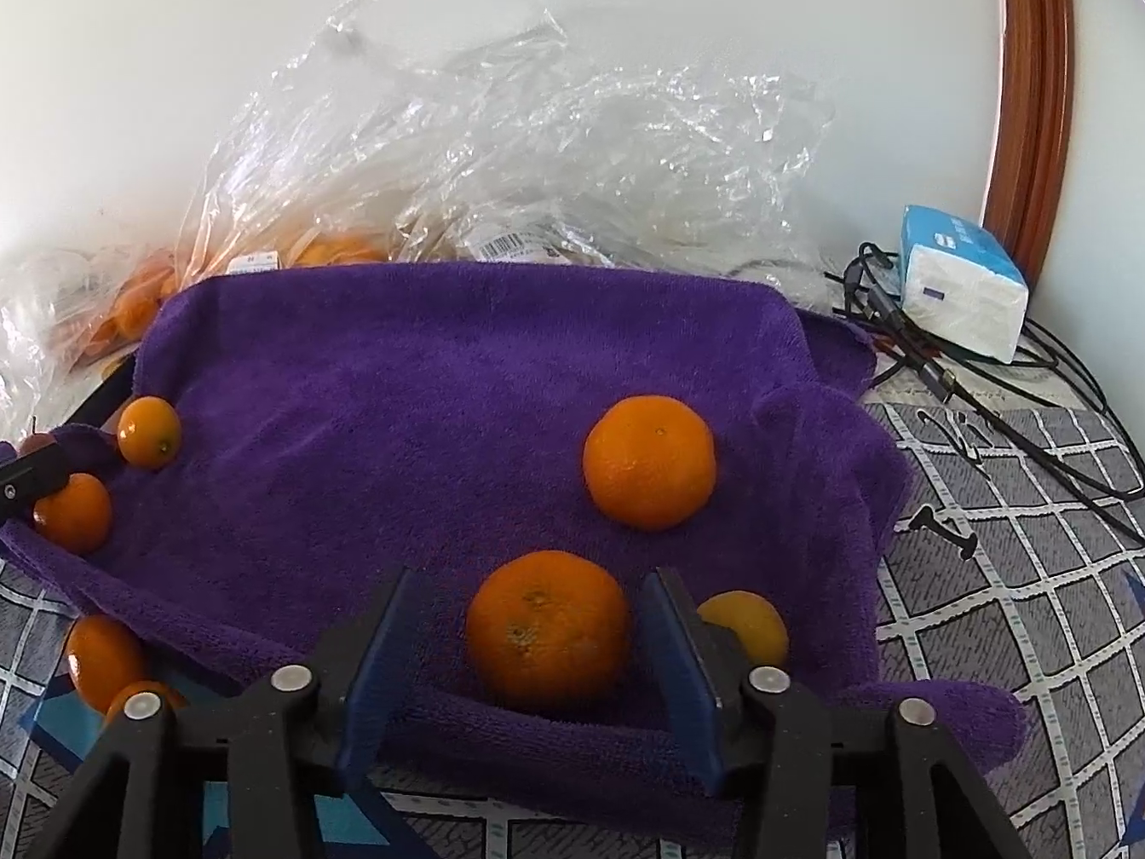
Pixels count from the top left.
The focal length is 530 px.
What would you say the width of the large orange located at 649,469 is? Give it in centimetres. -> Roughly 4.0 centimetres.
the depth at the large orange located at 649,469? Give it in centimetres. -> I'd estimate 14.7 centimetres.
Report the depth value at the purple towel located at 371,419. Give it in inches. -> It's about 8.5 inches away.
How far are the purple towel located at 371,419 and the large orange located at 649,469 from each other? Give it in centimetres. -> roughly 12.3 centimetres
